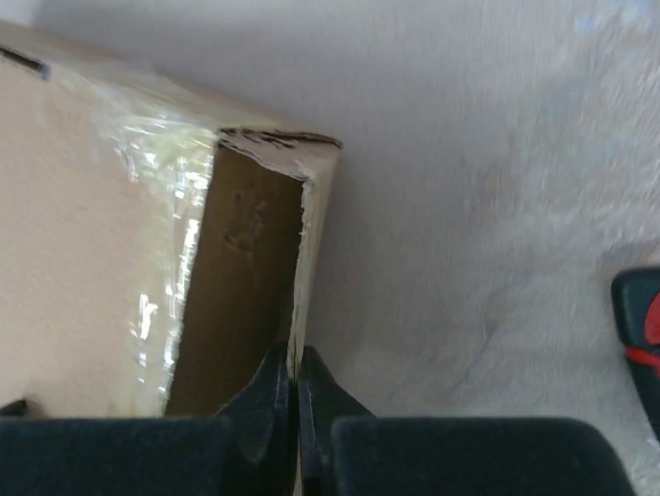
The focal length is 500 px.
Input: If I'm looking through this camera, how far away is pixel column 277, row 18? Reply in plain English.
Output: Roughly 17.2 centimetres.
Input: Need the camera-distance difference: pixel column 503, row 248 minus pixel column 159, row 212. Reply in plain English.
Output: It's 3.9 centimetres farther away.
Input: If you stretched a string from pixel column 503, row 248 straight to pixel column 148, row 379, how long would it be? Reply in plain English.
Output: Looks like 10.8 centimetres.
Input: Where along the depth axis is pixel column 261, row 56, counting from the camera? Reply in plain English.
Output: Roughly 17.7 centimetres from the viewpoint.
